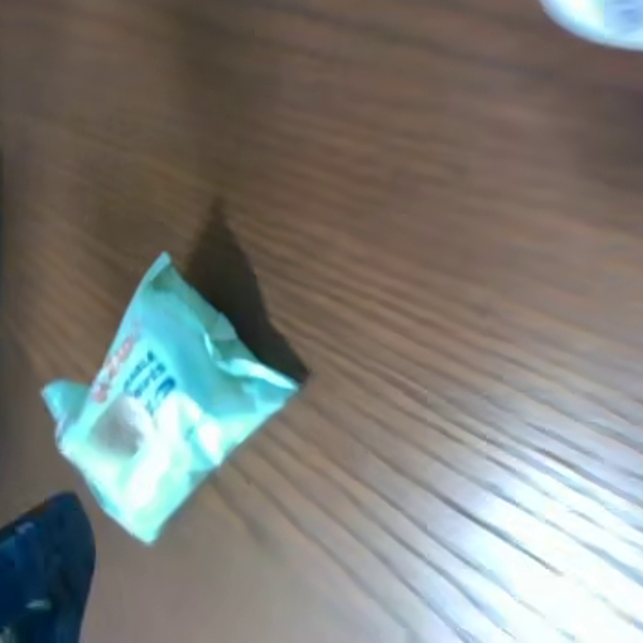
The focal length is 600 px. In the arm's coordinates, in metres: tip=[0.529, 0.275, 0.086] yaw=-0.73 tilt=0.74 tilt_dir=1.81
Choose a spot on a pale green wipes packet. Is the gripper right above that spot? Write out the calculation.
Pale green wipes packet: pixel (181, 395)
Where the gripper would land: (555, 427)
Offset right in the image ≈ -0.123 m
Offset up in the image ≈ -0.001 m
Image right, in the arm's axes = (cos(yaw), sin(yaw)) = (cos(-0.73), sin(-0.73)) = (0.745, -0.667)
Image up, in the arm's axes = (-sin(yaw), cos(yaw)) = (0.667, 0.745)
Move = offset right × image right + offset up × image up = -0.123 × (0.745, -0.667) + (-0.001) × (0.667, 0.745) = (-0.092, 0.081) m
Goal = tip + move = (0.529, 0.275) + (-0.092, 0.081) = (0.437, 0.356) m
Length of the move = √((-0.092)² + 0.081²) = 0.123 m
Lined up (within 0.02 m)? 0.123 ≥ 0.02, so no
